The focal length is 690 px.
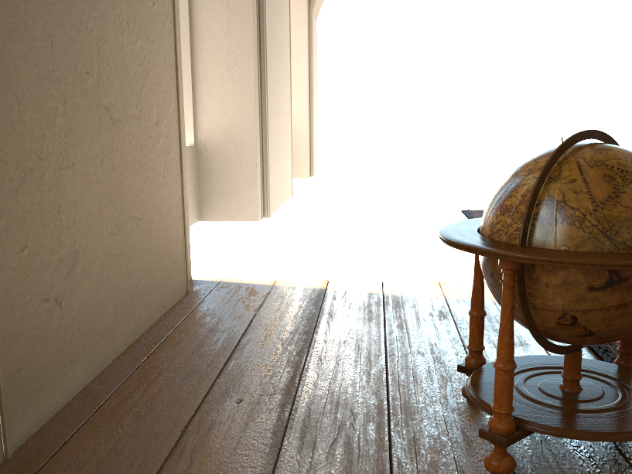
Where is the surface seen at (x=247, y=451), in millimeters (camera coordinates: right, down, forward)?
(-315, 983, 3119)

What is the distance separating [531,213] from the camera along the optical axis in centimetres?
276

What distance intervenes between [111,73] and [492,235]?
2660 millimetres

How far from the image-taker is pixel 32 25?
3356 mm

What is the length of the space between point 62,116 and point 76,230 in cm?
62

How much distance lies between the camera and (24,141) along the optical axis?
3272mm

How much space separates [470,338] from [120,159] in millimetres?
2493

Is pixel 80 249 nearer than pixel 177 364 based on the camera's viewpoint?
Yes

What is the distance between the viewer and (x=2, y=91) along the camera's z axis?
3088mm

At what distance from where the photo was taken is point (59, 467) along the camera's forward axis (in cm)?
300

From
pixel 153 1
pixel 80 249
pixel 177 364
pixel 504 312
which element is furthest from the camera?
pixel 153 1

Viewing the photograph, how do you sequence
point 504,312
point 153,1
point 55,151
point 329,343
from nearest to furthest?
point 504,312, point 55,151, point 329,343, point 153,1

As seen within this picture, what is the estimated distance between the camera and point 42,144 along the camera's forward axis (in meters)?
3.45

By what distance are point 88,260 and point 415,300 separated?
9.22 feet

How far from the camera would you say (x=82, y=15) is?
12.9 feet

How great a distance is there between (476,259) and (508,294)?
79 cm

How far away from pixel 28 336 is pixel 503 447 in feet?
7.36

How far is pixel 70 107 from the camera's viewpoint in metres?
3.77

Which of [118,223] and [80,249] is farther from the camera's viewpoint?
[118,223]

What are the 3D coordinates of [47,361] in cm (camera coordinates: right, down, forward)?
(-136, 63, 348)

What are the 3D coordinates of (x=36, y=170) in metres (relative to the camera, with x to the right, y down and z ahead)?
(-1.36, -0.32, 3.39)

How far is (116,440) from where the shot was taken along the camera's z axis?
10.6 ft

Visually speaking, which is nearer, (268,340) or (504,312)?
(504,312)
